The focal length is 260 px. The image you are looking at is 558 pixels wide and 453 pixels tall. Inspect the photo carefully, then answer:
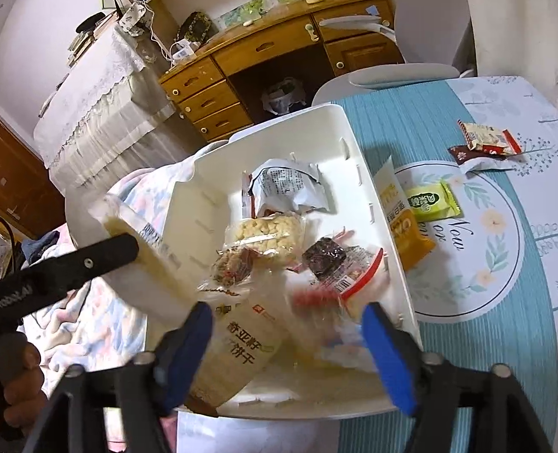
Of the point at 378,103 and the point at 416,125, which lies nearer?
the point at 416,125

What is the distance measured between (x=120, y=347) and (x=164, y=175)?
0.564 metres

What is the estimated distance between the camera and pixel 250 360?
0.623 feet

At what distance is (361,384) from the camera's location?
197mm

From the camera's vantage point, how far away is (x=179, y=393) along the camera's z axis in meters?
0.071

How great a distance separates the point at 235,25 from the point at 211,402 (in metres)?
1.671

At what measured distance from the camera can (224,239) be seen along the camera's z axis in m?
0.371

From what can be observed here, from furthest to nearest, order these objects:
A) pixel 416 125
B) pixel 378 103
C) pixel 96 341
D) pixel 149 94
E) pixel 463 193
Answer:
pixel 149 94 → pixel 96 341 → pixel 378 103 → pixel 416 125 → pixel 463 193

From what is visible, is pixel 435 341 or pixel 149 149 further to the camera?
pixel 149 149

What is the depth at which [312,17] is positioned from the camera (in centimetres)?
83.2

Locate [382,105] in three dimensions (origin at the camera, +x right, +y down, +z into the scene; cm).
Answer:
(17.3, -20.8, 38.6)

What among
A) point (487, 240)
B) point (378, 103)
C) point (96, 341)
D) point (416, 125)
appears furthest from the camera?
point (96, 341)

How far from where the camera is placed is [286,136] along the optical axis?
0.329m

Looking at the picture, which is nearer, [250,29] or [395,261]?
[395,261]

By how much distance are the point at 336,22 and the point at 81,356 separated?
138.8 centimetres

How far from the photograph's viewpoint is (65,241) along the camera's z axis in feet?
3.634

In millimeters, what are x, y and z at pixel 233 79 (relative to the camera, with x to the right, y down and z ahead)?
(-236, -753, 1176)

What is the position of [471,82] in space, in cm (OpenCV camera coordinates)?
(35.2, -27.4, 33.2)

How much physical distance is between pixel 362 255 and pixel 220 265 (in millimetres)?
146

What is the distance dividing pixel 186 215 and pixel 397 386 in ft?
1.096

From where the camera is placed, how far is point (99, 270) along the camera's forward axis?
0.386 ft

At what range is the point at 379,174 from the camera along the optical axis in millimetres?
281

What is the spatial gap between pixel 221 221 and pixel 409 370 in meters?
0.355
